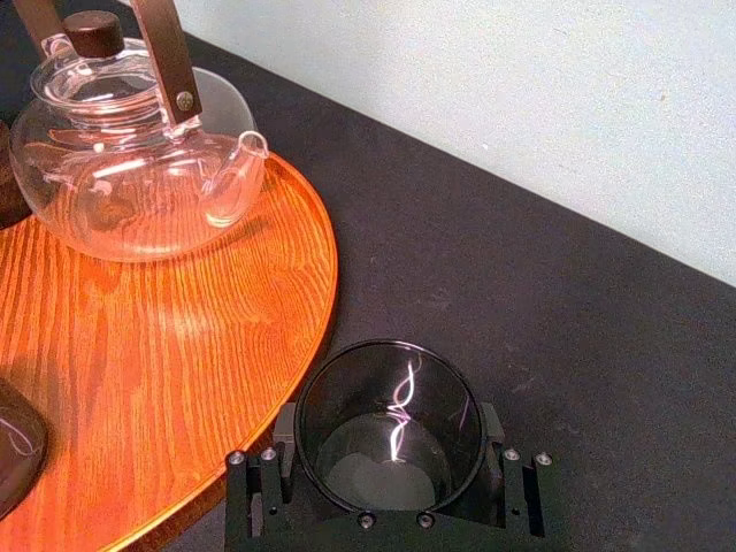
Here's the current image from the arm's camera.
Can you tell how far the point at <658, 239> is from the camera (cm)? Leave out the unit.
30.7
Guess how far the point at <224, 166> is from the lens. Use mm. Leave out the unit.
236
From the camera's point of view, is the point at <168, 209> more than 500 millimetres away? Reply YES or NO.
NO
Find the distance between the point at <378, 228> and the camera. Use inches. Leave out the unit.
12.3
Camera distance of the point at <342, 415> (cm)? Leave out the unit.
19.5
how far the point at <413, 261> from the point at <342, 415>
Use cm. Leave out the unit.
12.6
